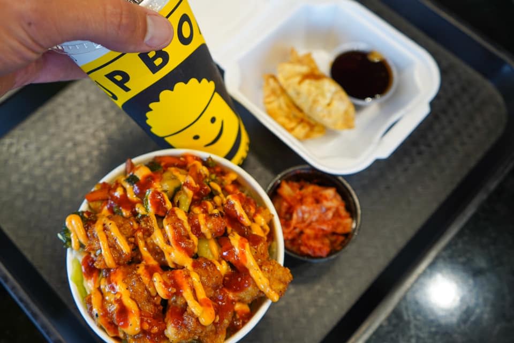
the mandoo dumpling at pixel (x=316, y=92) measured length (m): 0.085
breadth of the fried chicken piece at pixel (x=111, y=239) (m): 0.035
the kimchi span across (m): 0.058
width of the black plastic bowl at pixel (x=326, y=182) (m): 0.073
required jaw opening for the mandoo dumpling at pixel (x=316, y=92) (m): 0.037
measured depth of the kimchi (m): 0.435
